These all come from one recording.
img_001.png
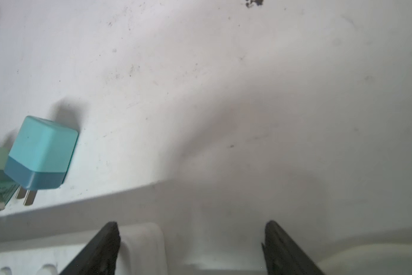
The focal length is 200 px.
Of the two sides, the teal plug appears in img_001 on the left.
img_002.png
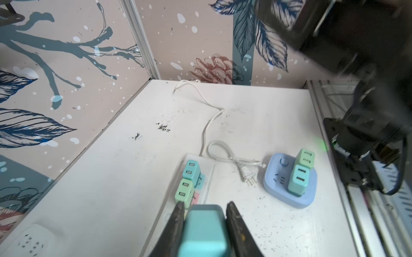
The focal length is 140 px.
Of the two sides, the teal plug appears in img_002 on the right.
